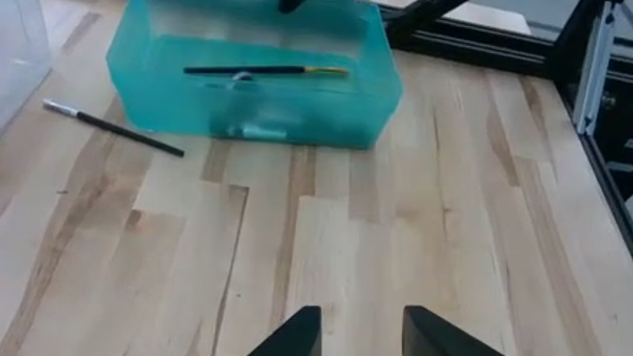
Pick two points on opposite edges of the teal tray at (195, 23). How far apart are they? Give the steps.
True size ≈ 25.5 cm
Edge pixels: (110, 49), (396, 72)
Size in pixels = √((396 - 110)² + (72 - 49)²) = 287 px
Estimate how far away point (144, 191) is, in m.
0.38
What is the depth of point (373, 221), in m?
0.41
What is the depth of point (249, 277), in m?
0.35
